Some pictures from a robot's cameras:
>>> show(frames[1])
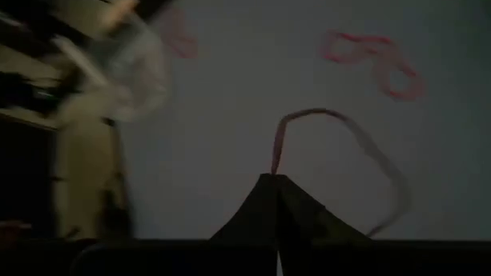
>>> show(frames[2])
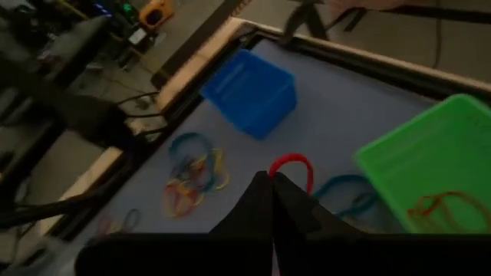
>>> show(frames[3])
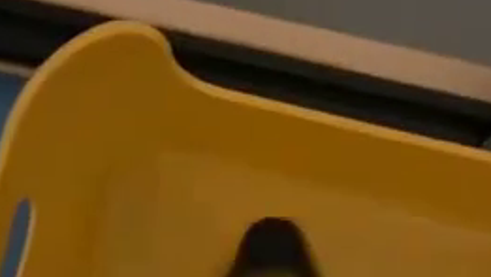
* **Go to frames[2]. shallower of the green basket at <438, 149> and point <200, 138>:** the green basket at <438, 149>
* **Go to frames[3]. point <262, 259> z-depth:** 21.0 cm
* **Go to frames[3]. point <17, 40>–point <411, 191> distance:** 14.9 cm
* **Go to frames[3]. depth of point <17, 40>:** 22.3 cm
